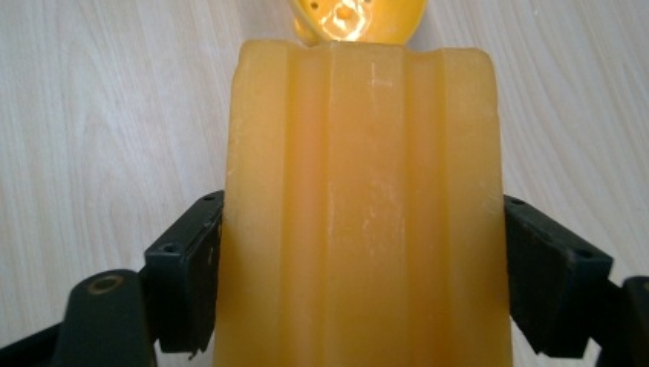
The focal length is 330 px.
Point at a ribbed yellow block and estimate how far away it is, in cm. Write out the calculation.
Location: (363, 272)
Opposite edges: (225, 204), (501, 204)
Size in the image = 501 − 225 = 276 px
Real size ≈ 6.6 cm
Distance from the camera = focal length × real size / size in the image = 330 × 6.6 / 276 = 7.9 cm
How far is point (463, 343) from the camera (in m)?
0.074
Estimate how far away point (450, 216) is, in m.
0.078
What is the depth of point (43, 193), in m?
0.179
